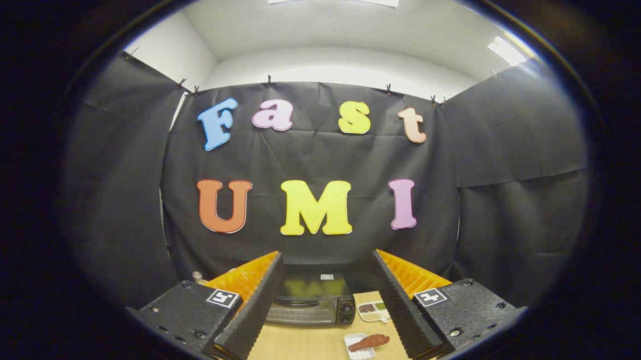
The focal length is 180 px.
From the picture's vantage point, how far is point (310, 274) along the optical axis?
73.9 cm

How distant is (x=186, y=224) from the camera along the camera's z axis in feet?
2.369

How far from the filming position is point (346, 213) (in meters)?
0.844

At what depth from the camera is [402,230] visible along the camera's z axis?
2.705 ft

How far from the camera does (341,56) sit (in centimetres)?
113.5

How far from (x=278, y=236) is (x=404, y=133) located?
0.970 metres

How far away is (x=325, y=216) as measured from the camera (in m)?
0.833

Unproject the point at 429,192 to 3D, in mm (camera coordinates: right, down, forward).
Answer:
(624, 78, 878)

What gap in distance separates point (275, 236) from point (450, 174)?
1.103 meters

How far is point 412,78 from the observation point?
44.62 inches

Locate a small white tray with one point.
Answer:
(359, 348)

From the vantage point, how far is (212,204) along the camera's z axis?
776 mm

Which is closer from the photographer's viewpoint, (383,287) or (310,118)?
(383,287)

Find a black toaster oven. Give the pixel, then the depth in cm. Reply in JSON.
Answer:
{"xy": [311, 302], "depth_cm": 39.4}

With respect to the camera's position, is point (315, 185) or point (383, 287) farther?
point (315, 185)

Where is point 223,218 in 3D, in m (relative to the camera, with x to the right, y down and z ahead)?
(-0.485, 0.214, 0.769)

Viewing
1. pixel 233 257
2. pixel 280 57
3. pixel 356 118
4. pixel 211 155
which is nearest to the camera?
pixel 233 257

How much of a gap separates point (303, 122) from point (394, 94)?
0.722 m

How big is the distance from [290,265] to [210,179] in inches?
25.43

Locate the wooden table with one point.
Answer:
[307,349]
